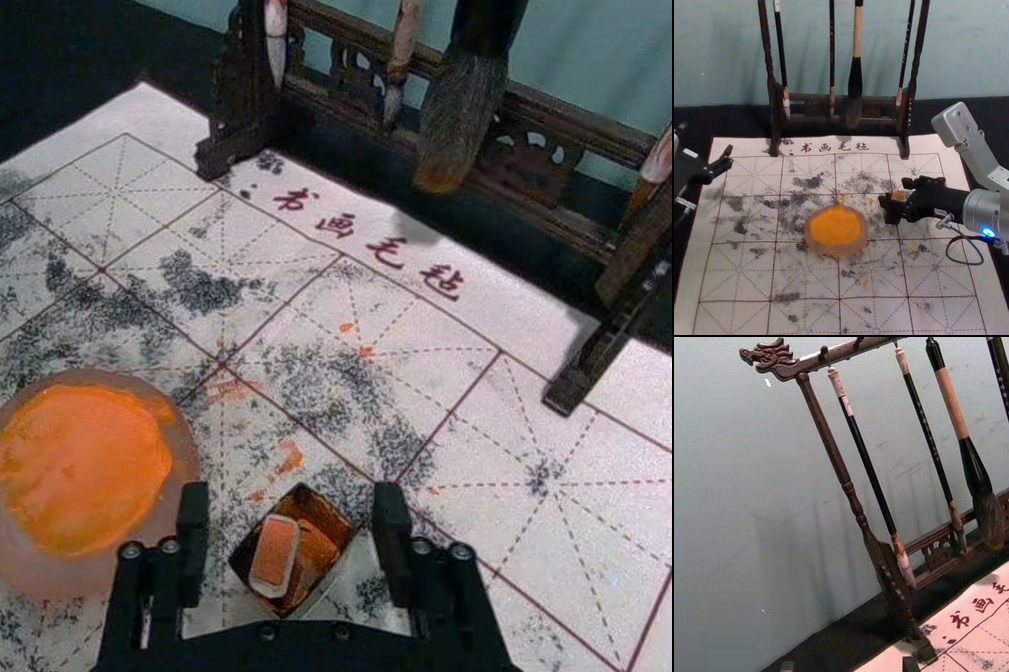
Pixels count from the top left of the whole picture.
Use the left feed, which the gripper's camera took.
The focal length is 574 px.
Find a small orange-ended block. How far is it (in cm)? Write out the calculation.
Pixel: (276, 557)
Edge pixels: (264, 597), (287, 517)
Span in pixels = √((287 - 264)² + (597 - 517)²) = 83 px
Physical span ≈ 2.3 cm
Distance = focal length · physical span / span in pixels = 574 · 2.3 / 83 = 15.9 cm
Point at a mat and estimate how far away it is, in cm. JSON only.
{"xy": [560, 532], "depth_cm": 22.9}
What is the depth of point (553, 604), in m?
0.212
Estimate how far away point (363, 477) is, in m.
0.248
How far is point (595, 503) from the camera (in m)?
0.236
